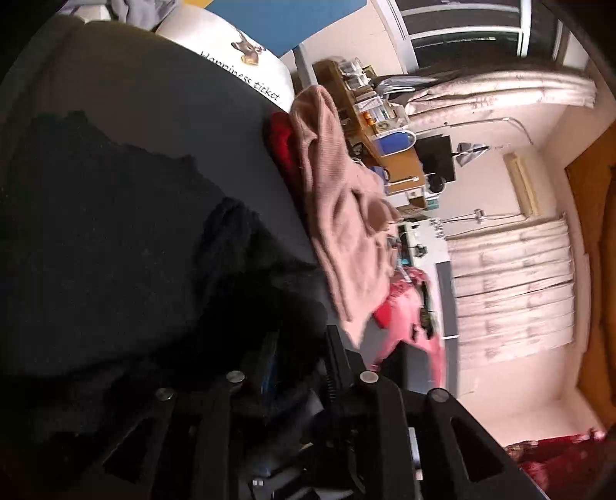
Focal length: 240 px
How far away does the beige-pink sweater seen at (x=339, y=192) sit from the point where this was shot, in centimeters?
35.0 cm from the camera.
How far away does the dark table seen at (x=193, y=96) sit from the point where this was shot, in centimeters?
Around 20.7 cm.
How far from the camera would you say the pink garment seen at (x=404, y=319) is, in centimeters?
I'd estimate 102.3 cm.
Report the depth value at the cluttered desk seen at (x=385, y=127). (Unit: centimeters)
Around 117.6 cm.
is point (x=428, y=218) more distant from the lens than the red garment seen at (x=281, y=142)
yes
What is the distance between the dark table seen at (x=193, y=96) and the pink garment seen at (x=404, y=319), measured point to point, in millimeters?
Looks like 1113 mm.
